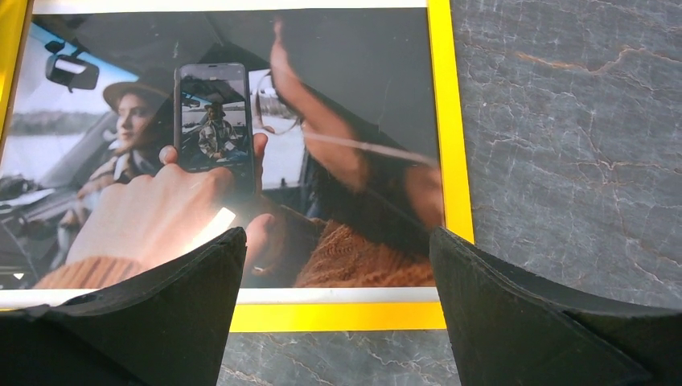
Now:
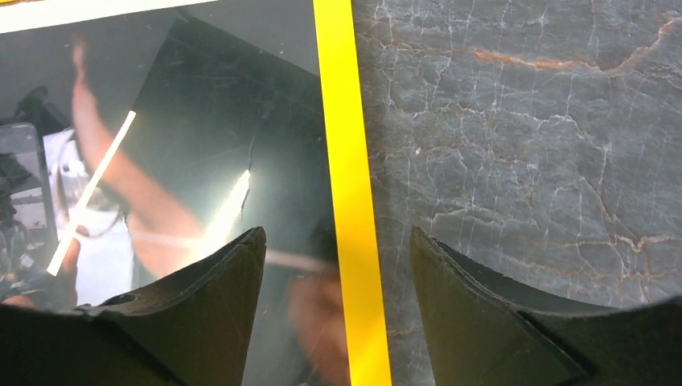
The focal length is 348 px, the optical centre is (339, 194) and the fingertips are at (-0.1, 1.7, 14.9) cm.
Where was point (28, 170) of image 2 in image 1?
[236, 91]
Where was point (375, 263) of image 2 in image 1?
[464, 166]
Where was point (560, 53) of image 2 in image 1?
[566, 60]
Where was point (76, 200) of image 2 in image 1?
[267, 111]
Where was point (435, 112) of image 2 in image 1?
[495, 84]
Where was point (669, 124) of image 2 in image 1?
[626, 102]
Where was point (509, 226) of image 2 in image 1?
[538, 150]
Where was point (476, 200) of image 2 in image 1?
[519, 134]
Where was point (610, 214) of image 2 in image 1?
[595, 148]
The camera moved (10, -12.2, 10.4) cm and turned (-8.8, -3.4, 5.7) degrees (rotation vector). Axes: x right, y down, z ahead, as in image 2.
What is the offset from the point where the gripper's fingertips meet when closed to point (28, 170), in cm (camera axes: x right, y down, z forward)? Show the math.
In image 1: (236, 91)
Lens distortion: small
Without the rotation = (236, 91) rotated by (8.8, 3.4, -5.7) degrees = (240, 43)
Shift in x = 240 - 28 = 212 px
Pixels from centre = 240 - 339 = -99 px
Depth = (focal length × move right - pixels from centre × move ahead) / shift = (348 × 10 - (-99) × 10.4) / 212 = (3480 - (-1029.6)) / 212 = 4509.6 / 212 = 21.3 cm
Right of the camera ≈ -19.2 cm
Down from the camera ≈ -1.5 cm
From the fingertips = (right, down, depth) - fingertips = (-19.2, -1.5, 21.3) - (-0.1, 1.7, 14.9) = (-19.1, -3.2, 6.4) cm
Between the fingers? no
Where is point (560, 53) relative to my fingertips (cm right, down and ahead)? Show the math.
In image 1: (566, 60)
Lens distortion: small
Without the rotation = (566, 60) rotated by (8.8, 3.4, -5.7) degrees = (598, -40)
Shift in y = -40 - 53 = -93 px
Pixels from centre = -40 - 194 = -234 px
Depth = (focal length × move down - pixels from centre × move ahead) / shift = (348 × (-12.2) - (-234) × 10.4) / (-93) = (-4245.6 - (-2433.6)) / (-93) = -1812 / (-93) = 19.5 cm
Right of the camera ≈ 12.5 cm
Down from the camera ≈ -8.0 cm
From the fingertips = (right, down, depth) - fingertips = (12.5, -8.0, 19.5) - (-0.1, 1.7, 14.9) = (12.6, -9.7, 4.6) cm
Between the fingers? no
